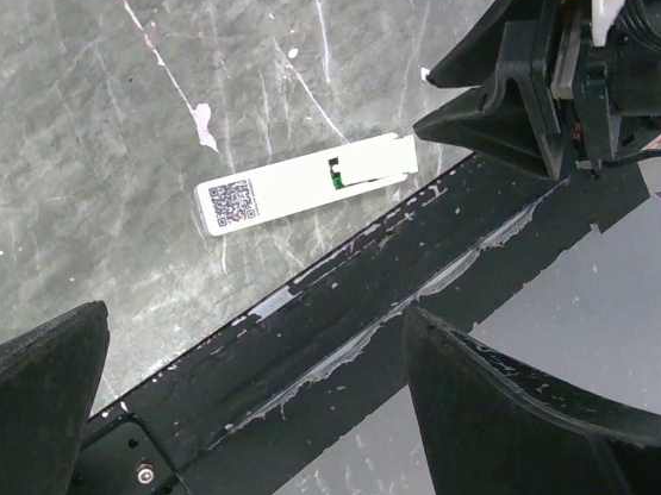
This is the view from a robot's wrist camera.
estimated depth of the black rail @ column 343, row 311: 380 millimeters
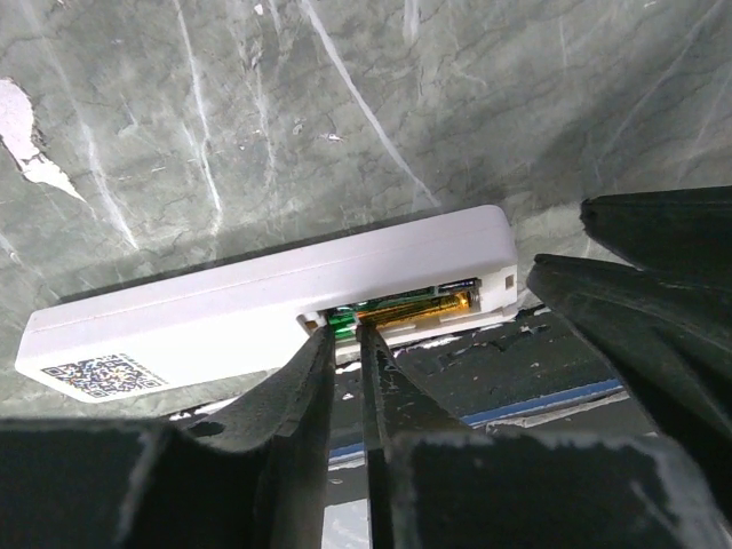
estimated depth of the gold-green battery @ column 405, row 307: 141 millimeters
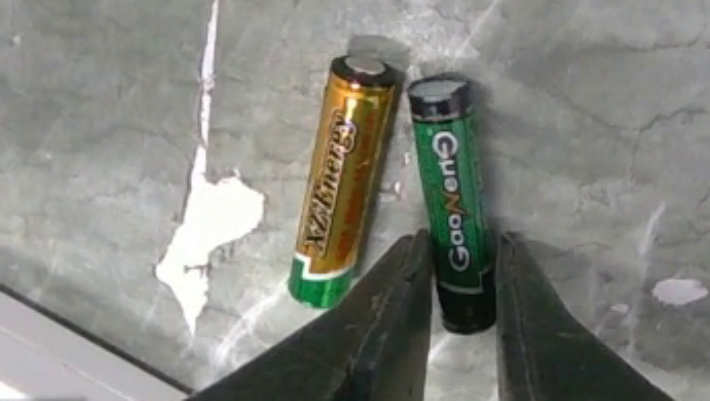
estimated depth of the spot at column 488, row 305: 152 millimeters
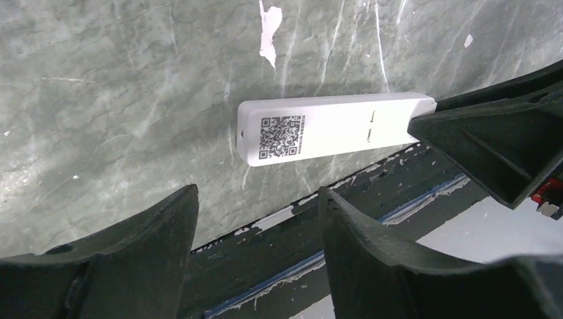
estimated depth of the scuffed black rail @ column 370, row 197: 278 millimeters
